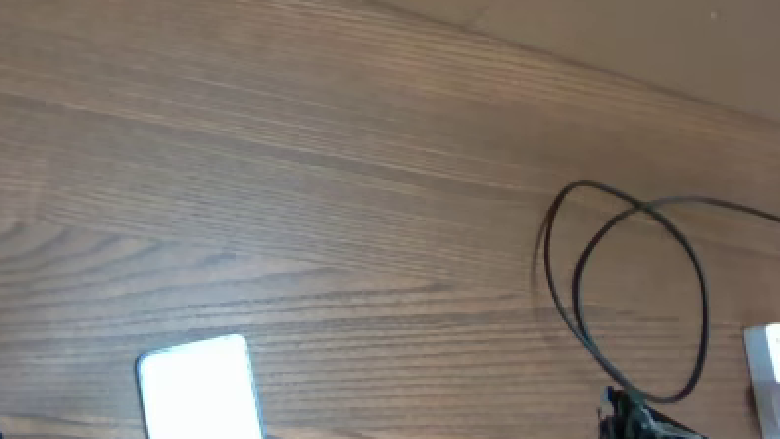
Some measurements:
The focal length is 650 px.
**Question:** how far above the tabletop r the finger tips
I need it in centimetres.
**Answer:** The tool tip's height over the tabletop is 35.7 centimetres.

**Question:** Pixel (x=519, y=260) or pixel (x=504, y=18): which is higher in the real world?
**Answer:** Of pixel (x=519, y=260) and pixel (x=504, y=18), pixel (x=504, y=18) is higher.

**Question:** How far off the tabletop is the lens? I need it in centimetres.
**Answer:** The lens's height over the tabletop is 45.1 centimetres.

